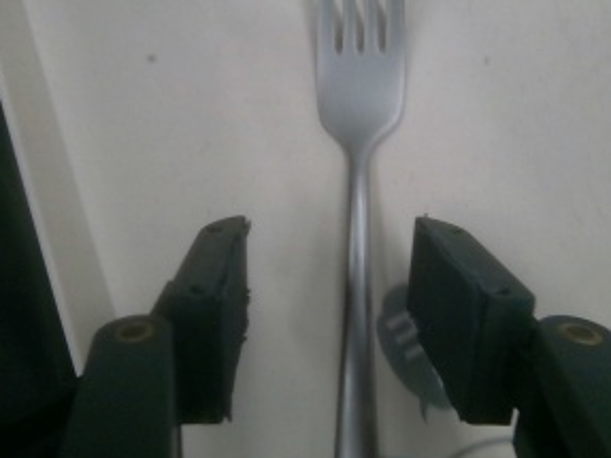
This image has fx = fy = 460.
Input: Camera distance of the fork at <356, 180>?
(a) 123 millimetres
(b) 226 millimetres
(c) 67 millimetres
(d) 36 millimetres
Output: a
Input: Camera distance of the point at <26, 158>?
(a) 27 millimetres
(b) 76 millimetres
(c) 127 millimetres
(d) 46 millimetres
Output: c
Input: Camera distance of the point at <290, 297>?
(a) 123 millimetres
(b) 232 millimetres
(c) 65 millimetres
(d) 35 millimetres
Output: a
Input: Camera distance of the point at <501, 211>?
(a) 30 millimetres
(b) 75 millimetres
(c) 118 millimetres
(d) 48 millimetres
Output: c
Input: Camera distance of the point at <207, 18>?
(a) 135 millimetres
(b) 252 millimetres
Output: a
